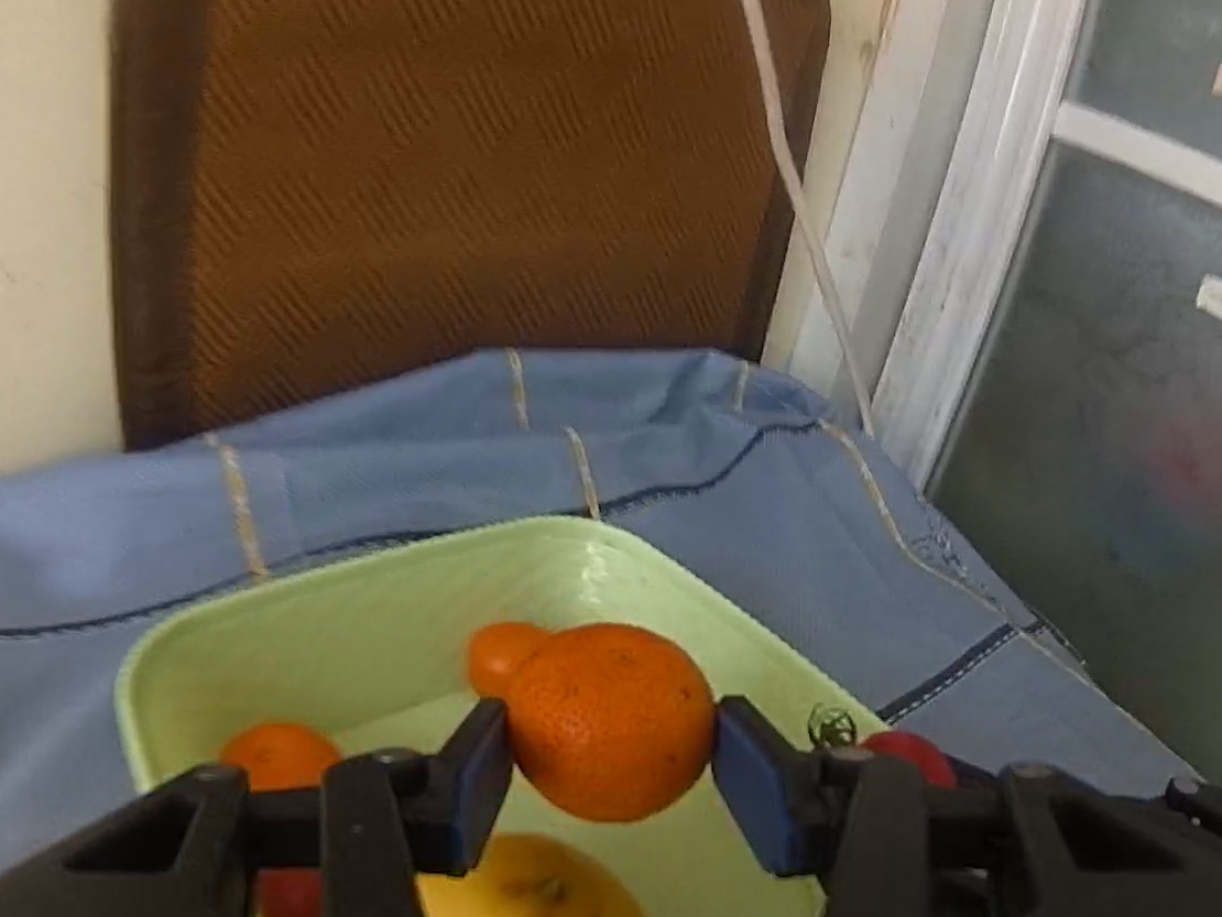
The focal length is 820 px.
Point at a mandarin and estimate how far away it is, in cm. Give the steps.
Location: (610, 722)
Edge pixels: (538, 648), (683, 793)
Size in the image = √((683 − 538)² + (793 − 648)²) = 205 px
Actual size ≈ 3.7 cm
Distance from the camera = focal length × actual size ÷ size in the image = 820 × 3.7 ÷ 205 = 14.8 cm
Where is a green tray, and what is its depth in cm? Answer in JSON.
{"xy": [186, 651], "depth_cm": 19.8}
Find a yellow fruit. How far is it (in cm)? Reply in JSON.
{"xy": [538, 904], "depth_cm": 14.3}
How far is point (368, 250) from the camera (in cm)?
34.0
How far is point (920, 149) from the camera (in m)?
0.463
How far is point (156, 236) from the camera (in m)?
0.281
